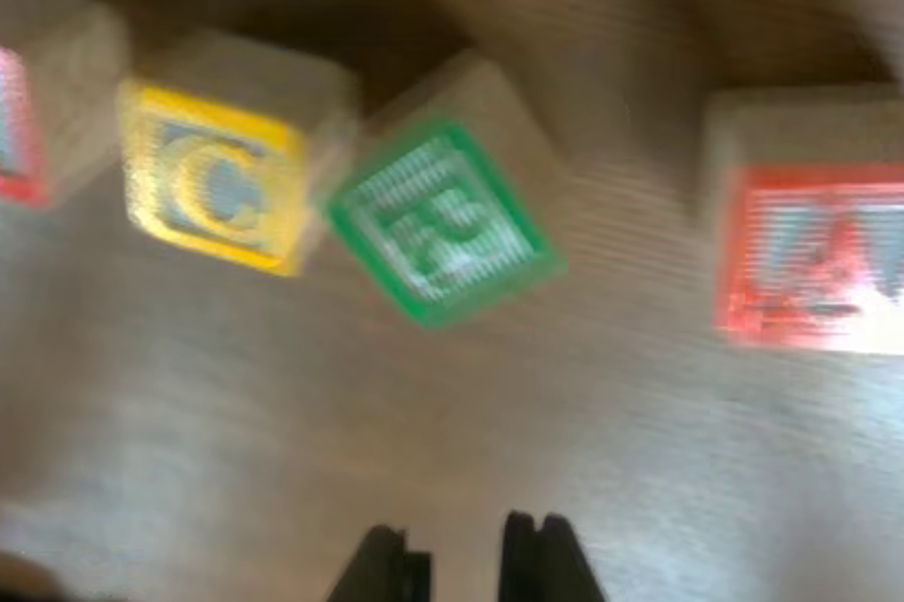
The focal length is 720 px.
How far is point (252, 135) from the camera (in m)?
0.116
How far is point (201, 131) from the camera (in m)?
0.118
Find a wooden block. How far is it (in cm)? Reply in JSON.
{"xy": [243, 106], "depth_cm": 11.8}
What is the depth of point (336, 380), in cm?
18.9
